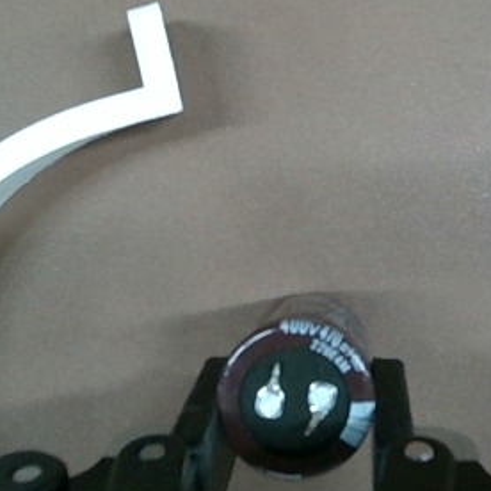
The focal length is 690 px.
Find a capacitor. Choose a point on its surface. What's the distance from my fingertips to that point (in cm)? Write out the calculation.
Where the fingertips would meet: at (302, 425), depth ≈ 16.4 cm
Capacitor: at (296, 394), depth ≈ 12.6 cm
Forward = object depth - fingertip depth = 12.6 - 16.4 = -3.8 cm
Right of the fingertips ≈ 0.1 cm
Down from the fingertips ≈ -2.0 cm
Straight-line distance = √(forward² + right² + down²) = √((-3.8)² + 0.1² + (-2.0)²) = 4.3 cm
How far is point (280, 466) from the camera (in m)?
0.13
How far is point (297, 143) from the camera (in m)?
0.18
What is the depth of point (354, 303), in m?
0.18
